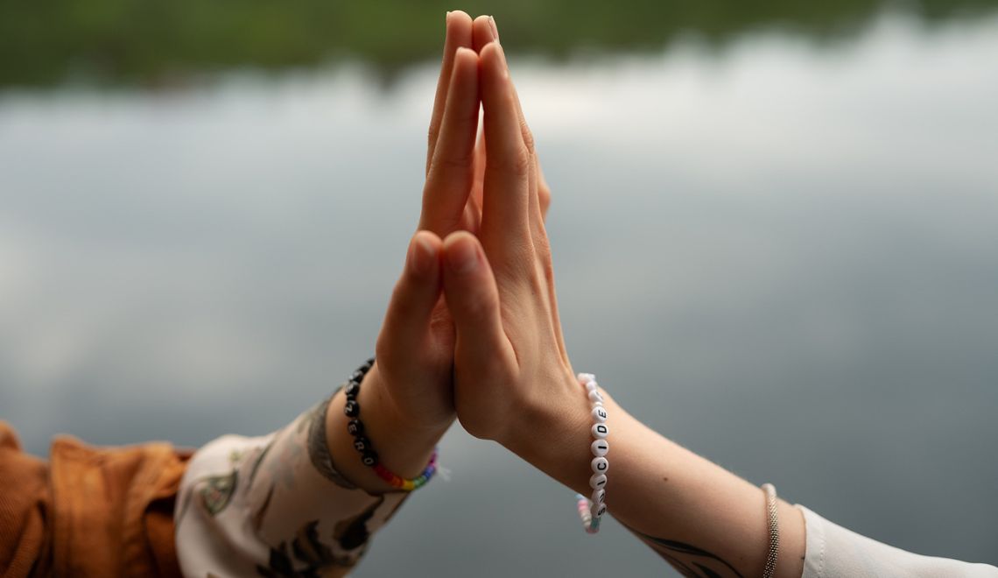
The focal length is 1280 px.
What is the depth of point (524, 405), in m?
0.48
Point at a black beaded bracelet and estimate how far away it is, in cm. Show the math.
Location: (366, 443)
Opposite edges: (347, 380), (406, 489)
Apparent size = √((406 − 347)² + (489 − 380)²) = 124 px
True size ≈ 5.1 cm
Distance = focal length × true size / apparent size = 1280 × 5.1 / 124 = 52.6 cm
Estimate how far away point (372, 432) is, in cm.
51.9
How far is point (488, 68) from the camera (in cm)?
45.9
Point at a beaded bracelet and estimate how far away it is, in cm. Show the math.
Location: (599, 459)
Opposite edges: (593, 533), (595, 376)
Apparent size = √((595 − 593)² + (533 − 376)²) = 157 px
True size ≈ 6.1 cm
Distance = focal length × true size / apparent size = 1280 × 6.1 / 157 = 49.7 cm
